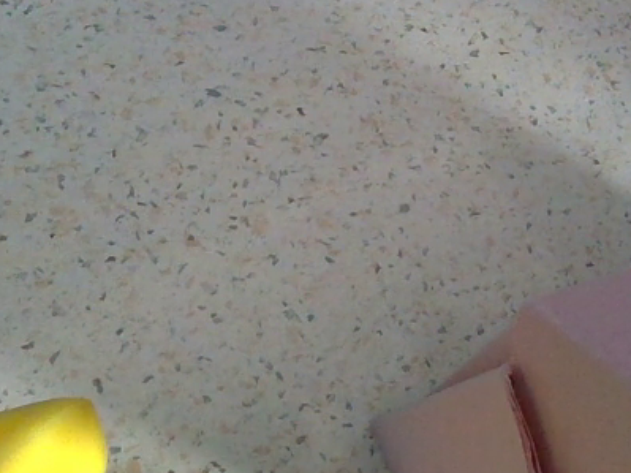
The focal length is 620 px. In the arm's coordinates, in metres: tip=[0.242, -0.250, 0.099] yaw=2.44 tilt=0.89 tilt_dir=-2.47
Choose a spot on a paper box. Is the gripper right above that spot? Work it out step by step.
Paper box: pixel (573, 461)
Going straight down, the gripper lands at: (330, 448)
Error right in the image ≈ 0.023 m
Error up in the image ≈ -0.004 m
Image right, in the arm's axes = (cos(yaw), sin(yaw)) = (cos(2.44), sin(2.44)) = (-0.764, 0.645)
Image up, in the arm's axes = (-sin(yaw), cos(yaw)) = (-0.645, -0.764)
Move = error right × image right + error up × image up = 0.023 × (-0.764, 0.645) + (-0.004) × (-0.645, -0.764) = (-0.015, 0.018) m
Target = tip + move = (0.242, -0.250) + (-0.015, 0.018) = (0.227, -0.232) m
Length of the move = √((-0.015)² + 0.018²) = 0.023 m
Lined up (within 0.02 m)? 0.023 ≥ 0.02, so no
